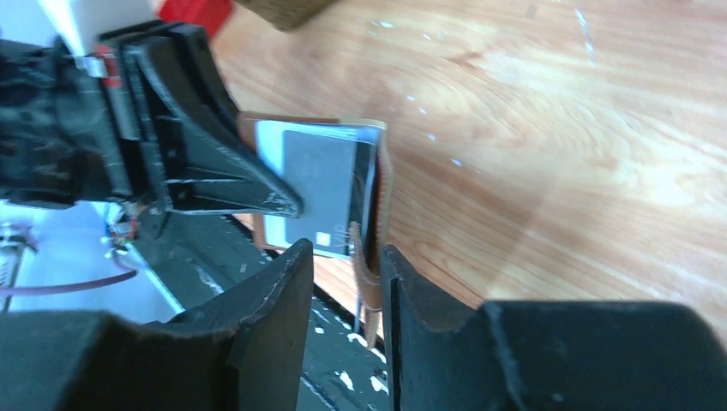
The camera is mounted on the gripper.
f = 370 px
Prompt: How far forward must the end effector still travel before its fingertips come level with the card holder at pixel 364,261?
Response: 30 mm

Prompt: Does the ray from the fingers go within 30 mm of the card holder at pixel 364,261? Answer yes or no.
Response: no

